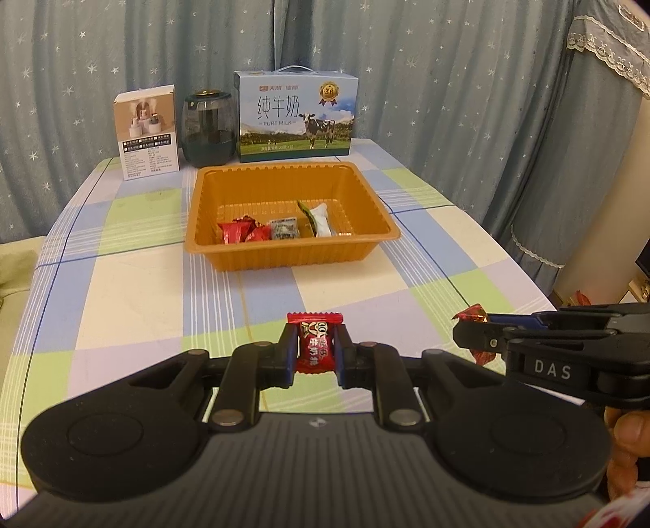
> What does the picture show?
A black gripper holds a small red wrapped packet over a table with a checked cloth, where an orange tray of small packets sits in front of two boxes and a dark glass container.
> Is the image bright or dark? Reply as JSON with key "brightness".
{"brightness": "bright"}
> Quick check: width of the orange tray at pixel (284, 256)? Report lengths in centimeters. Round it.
About 27 centimetres
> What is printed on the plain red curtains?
The curtains are actually grey-blue, with a pattern of small white stars.
